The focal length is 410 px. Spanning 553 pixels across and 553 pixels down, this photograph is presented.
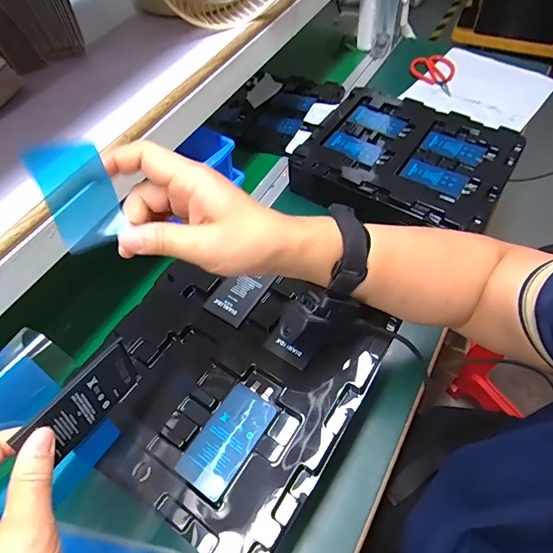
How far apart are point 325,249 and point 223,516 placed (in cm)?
20.6

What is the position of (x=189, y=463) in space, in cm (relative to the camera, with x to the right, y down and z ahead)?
(-6.7, 14.5, 31.9)

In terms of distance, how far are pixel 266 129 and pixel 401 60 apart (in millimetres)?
349

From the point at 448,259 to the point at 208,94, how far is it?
1.128ft

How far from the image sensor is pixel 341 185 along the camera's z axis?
0.580m

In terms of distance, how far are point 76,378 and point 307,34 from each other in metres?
0.929

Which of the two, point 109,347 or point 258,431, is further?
point 258,431

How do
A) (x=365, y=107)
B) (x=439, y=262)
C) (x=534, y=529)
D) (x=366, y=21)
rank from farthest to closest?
1. (x=366, y=21)
2. (x=365, y=107)
3. (x=439, y=262)
4. (x=534, y=529)

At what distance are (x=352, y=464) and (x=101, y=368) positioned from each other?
27.5 centimetres

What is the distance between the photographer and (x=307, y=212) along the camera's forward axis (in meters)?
0.663

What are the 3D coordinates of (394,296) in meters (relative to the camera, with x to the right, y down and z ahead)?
(0.098, 0.016, 0.341)

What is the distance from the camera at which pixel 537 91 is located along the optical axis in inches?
32.20

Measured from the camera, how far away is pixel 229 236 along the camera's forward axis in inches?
10.55

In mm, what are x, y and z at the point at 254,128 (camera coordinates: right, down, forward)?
(-41, -268, 744)

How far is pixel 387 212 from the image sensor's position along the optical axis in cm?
56.1

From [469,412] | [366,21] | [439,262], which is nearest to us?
[439,262]

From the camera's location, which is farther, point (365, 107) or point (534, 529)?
point (365, 107)

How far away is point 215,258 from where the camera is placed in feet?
0.882

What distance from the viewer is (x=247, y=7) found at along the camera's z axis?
506mm

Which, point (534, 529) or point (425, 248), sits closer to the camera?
point (534, 529)

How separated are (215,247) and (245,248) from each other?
1.9cm

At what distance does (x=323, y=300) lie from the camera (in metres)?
0.307

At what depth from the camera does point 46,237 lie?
40.0 cm
